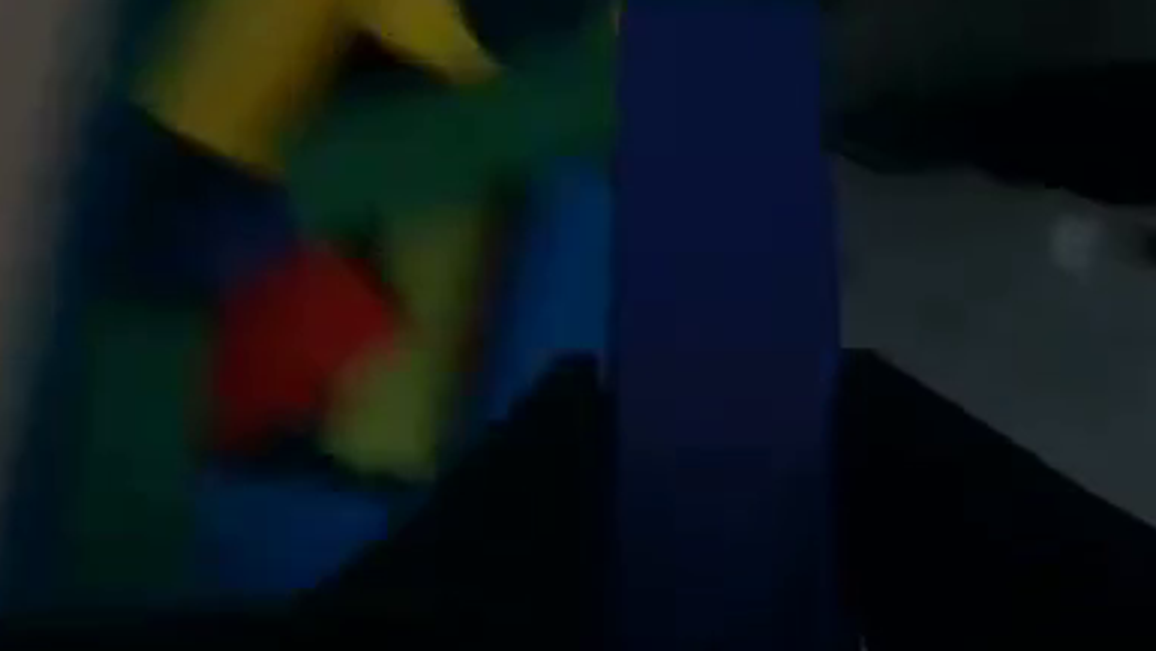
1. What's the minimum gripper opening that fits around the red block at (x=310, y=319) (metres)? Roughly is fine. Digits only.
0.03
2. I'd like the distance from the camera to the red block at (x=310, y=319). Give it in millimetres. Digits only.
196
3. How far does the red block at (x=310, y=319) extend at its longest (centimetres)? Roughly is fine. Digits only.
4
